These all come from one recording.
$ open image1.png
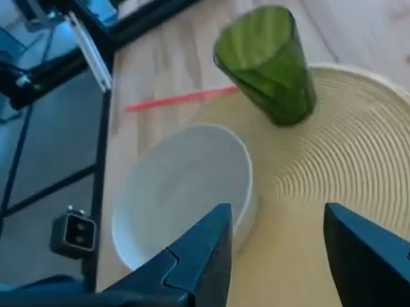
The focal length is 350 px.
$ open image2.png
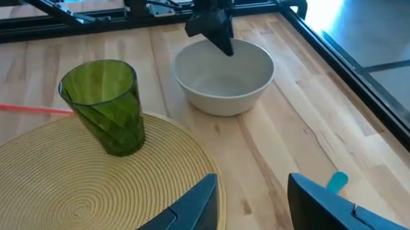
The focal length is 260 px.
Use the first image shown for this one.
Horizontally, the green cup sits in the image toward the right.
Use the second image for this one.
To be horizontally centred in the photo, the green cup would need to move right.
